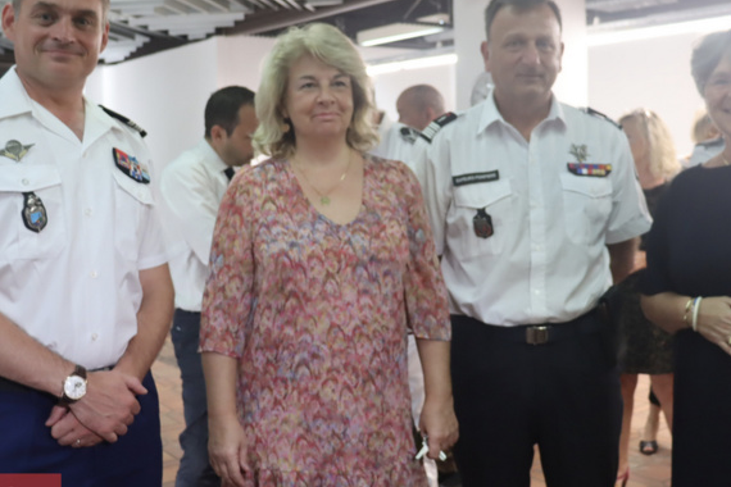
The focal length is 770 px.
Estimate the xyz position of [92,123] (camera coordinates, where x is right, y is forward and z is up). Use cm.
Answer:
(-61, 172, 27)

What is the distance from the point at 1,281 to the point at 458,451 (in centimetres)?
124

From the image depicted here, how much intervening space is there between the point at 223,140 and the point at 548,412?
5.19 feet

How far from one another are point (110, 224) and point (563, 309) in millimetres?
1158

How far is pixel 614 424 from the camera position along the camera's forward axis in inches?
82.3

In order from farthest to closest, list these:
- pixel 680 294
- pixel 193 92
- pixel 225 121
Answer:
1. pixel 193 92
2. pixel 225 121
3. pixel 680 294

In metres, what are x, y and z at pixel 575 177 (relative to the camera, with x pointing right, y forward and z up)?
(0.59, 2.13, 0.18)

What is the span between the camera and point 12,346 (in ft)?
4.85

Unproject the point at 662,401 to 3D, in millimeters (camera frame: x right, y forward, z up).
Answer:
(1456, 3771, -775)

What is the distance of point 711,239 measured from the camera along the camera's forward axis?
1.83m

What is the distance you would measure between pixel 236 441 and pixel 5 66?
36.0 ft

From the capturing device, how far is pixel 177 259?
2.80 meters

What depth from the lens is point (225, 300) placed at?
1701 millimetres

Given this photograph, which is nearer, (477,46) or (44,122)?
(44,122)

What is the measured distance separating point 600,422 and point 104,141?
1435 mm

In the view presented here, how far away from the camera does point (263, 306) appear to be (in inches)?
67.0

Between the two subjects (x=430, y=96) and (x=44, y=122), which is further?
(x=430, y=96)

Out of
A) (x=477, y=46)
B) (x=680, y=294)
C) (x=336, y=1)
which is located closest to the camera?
(x=680, y=294)

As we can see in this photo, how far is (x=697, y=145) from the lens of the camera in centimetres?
420

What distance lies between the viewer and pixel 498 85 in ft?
7.11

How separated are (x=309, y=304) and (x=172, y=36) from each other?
9.16 metres

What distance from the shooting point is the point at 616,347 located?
2116mm
